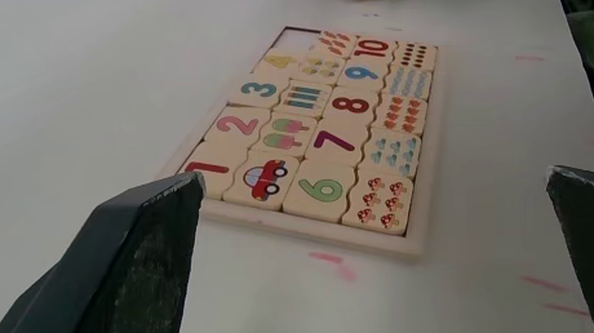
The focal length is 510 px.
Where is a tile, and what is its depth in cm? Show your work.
Position in the image: (322, 185)
Edge pixels: (293, 184), (346, 196)
Size in the image = √((346 - 293)² + (196 - 184)²) = 54 px
Actual size ≈ 2.5 cm
Distance from the camera = focal length · actual size / size in the image = 510 · 2.5 / 54 = 23.6 cm
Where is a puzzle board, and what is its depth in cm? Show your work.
Position in the image: (317, 147)
Edge pixels: (211, 111), (437, 154)
Size in the image = √((437 - 211)² + (154 - 111)²) = 230 px
Actual size ≈ 12.6 cm
Distance from the camera = focal length · actual size / size in the image = 510 · 12.6 / 230 = 27.9 cm
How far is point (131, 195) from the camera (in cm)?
7.8
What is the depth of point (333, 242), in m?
0.215
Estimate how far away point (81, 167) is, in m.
0.246
